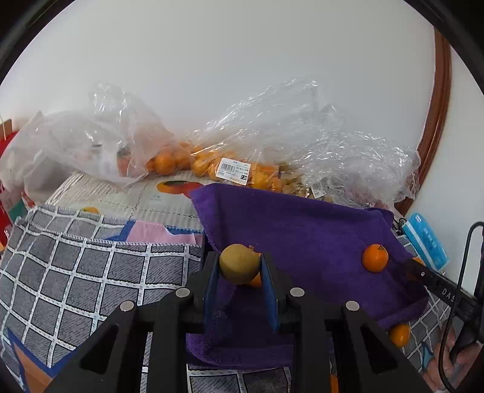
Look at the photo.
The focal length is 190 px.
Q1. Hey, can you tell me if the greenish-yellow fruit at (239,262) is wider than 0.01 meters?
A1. Yes.

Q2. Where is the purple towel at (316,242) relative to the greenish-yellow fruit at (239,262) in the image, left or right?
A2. Right.

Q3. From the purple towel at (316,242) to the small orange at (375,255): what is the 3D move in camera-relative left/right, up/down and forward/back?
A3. Right 0.081 meters / down 0.019 meters / back 0.040 meters.

